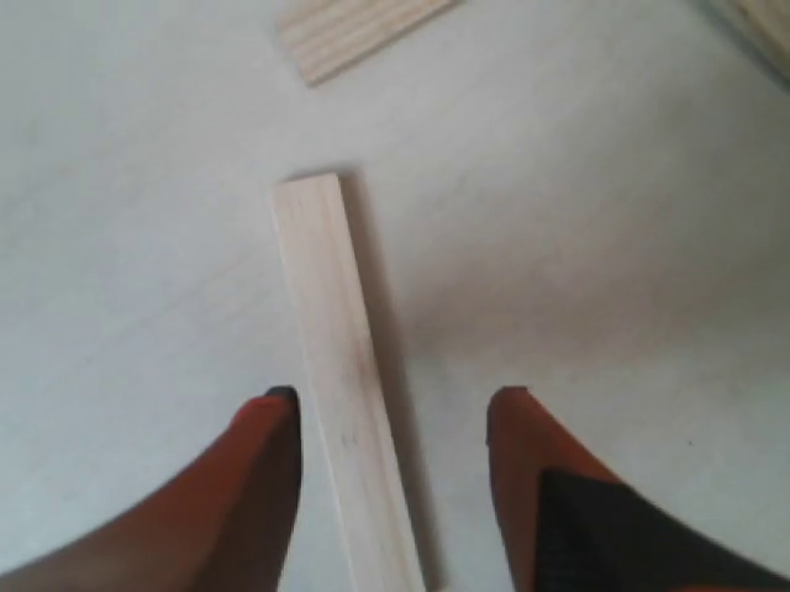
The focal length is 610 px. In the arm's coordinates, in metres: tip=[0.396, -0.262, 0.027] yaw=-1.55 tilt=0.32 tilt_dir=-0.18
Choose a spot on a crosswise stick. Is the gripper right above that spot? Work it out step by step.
Crosswise stick: at (316, 247)
Where the gripper would land: (390, 388)
Offset right in the picture ≈ -0.019 m
Offset up in the picture ≈ 0.036 m
Picture right, in the arm's axes = (cos(yaw), sin(yaw)) = (cos(-1.55), sin(-1.55)) = (0.021, -1.000)
Picture up, in the arm's axes = (-sin(yaw), cos(yaw)) = (1.000, 0.021)
Move = offset right · picture right + offset up · picture up = -0.019 · (0.021, -1.000) + 0.036 · (1.000, 0.021) = (0.036, 0.020) m
Goal = tip + move = (0.396, -0.262) + (0.036, 0.020) = (0.432, -0.242) m
Length of the move = √(0.036² + 0.020²) = 0.041 m
Lined up (within 0.02 m)? 0.041 ≥ 0.02, so no
